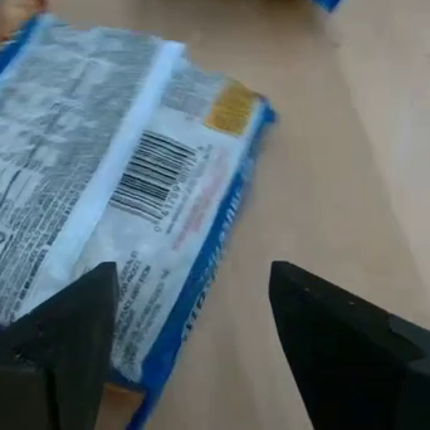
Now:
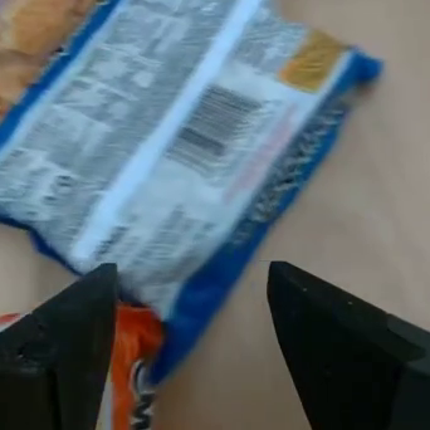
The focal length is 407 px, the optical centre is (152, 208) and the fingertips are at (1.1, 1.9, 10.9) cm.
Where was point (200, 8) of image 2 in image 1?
[120, 52]
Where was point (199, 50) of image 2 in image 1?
[127, 94]
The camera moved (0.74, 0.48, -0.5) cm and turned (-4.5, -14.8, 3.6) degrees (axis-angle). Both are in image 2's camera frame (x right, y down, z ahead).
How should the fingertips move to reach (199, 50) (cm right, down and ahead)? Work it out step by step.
Same point in image 1: (127, 94)
Lens distortion: small
Without the rotation = (127, 94) rotated by (4.5, 14.8, -3.6) degrees = (225, 55)
Disparity in x = 225 - 199 = 26 px
Pixels from centre = 225 - 152 = 73 px
Depth = (focal length × move right - pixels from centre × move ahead) / disparity = (407 × 0.74 - 73 × (-0.5)) / 26 = (301.18 - (-36.5)) / 26 = 337.68 / 26 = 13.0 cm
Right of the camera = (x - centre x) × depth / focal length = (199 - 152) × 13.0 / 407 = 1.5 cm
Down from the camera = (y - centre y) × depth / focal length = (50 - 208) × 13.0 / 407 = -5.0 cm
Offset = (right, down, depth) - fingertips = (1.5, -5.0, 13.0) - (1.1, 1.9, 10.9) = (0.4, -6.9, 2.1) cm
If I closed now, would that point be between the fingertips? no
